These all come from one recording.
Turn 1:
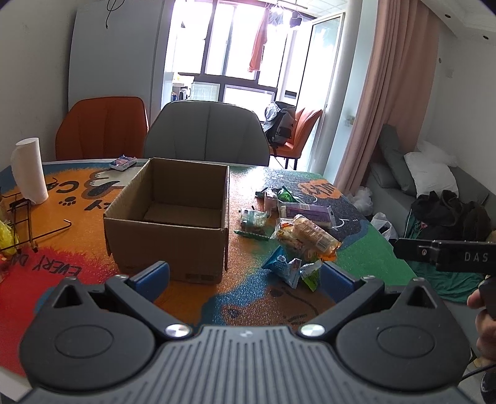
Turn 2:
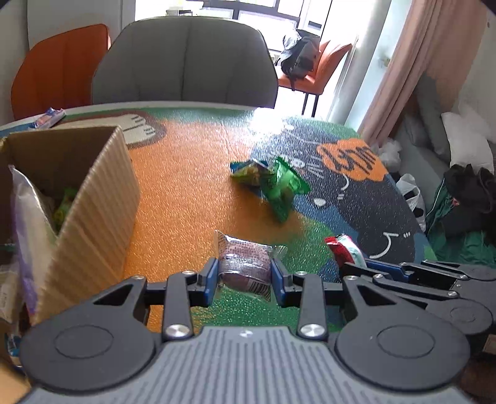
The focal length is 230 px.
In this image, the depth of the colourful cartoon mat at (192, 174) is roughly 10.8 inches.
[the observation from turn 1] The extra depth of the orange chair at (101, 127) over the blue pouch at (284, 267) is 19.9 inches.
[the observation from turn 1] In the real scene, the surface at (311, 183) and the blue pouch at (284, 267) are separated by 16.7 inches, point to point.
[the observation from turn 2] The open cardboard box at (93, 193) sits 4.5 inches from the camera.
